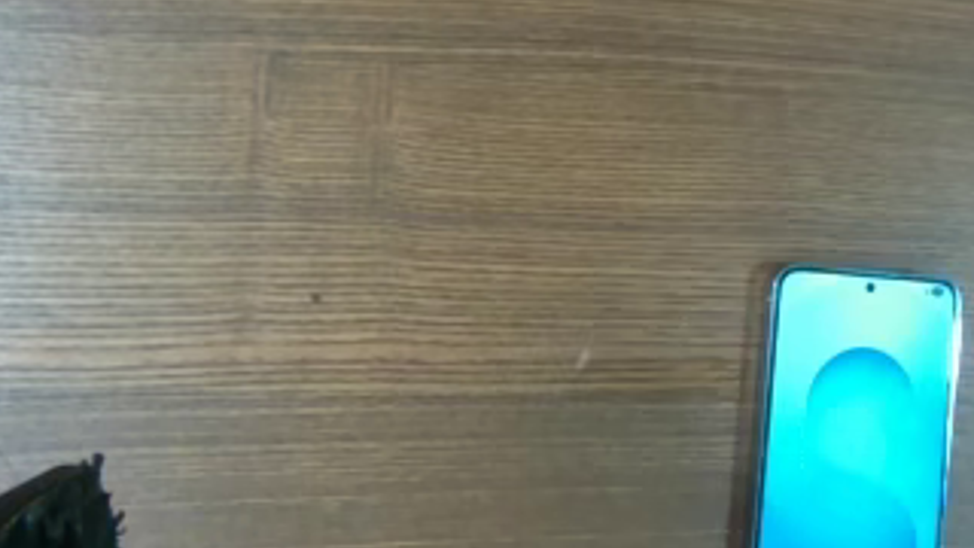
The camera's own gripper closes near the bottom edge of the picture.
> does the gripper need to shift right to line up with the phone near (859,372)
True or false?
true
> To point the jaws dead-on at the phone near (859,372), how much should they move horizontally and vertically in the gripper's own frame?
0.090m to the right; 0.135m down
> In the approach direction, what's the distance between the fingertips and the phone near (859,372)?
0.202m
